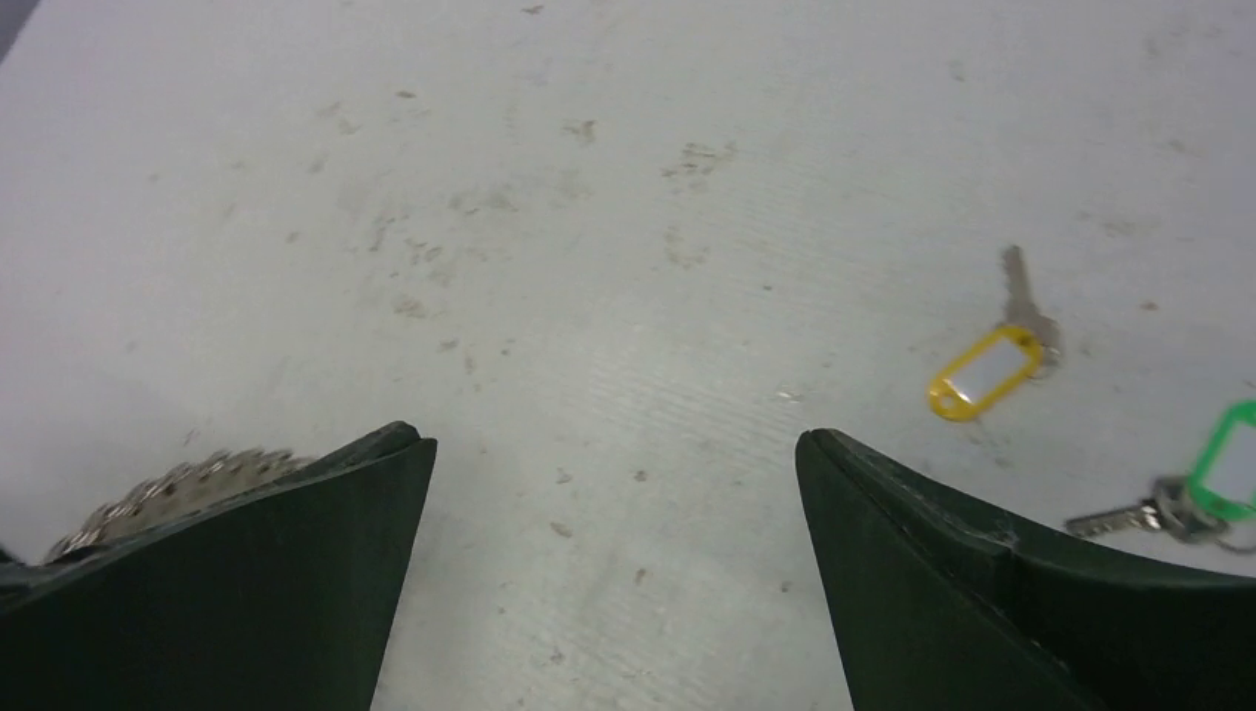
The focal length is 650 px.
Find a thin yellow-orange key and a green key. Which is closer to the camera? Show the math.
Thin yellow-orange key: at (1000, 362), depth ≈ 26.5 cm
Green key: at (1222, 474), depth ≈ 23.5 cm
Compare the depths: 23.5 < 26.5
Closer to the camera: green key
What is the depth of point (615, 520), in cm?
29.2
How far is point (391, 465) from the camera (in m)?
0.125
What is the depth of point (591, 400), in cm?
30.9
